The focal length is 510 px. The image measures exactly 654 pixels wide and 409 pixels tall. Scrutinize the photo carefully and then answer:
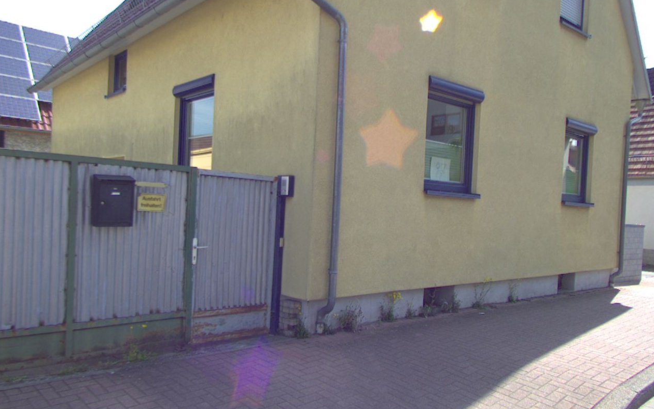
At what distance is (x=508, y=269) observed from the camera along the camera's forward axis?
25.5 feet

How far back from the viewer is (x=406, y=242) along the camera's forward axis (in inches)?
244

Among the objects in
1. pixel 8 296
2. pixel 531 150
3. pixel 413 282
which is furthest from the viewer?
pixel 531 150

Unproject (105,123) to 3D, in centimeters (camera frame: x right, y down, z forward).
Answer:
(-335, -118, 757)

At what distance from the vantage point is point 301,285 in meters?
5.07

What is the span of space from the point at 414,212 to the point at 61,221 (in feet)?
12.9

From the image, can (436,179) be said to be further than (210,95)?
Yes

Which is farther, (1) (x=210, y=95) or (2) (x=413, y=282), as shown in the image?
(2) (x=413, y=282)

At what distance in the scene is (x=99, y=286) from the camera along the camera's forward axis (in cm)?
410

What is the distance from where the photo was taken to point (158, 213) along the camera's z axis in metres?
4.47

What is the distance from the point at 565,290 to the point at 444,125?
172 inches

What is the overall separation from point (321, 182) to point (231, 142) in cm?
100

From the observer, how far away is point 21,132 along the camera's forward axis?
37.2 feet

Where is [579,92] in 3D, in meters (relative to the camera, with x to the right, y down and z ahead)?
(4.18, -1.79, 9.07)

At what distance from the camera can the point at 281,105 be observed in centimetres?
490

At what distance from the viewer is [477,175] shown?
7.18m

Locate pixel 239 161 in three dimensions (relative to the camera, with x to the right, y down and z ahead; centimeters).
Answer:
(-87, -41, 501)

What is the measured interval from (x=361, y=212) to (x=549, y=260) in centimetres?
440

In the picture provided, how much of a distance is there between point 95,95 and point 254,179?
4527 millimetres

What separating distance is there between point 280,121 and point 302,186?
0.65 m

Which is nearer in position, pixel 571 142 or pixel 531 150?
pixel 531 150

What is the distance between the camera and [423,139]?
263 inches

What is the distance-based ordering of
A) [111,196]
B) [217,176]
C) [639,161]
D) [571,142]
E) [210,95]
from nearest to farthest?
[111,196] < [217,176] < [210,95] < [571,142] < [639,161]
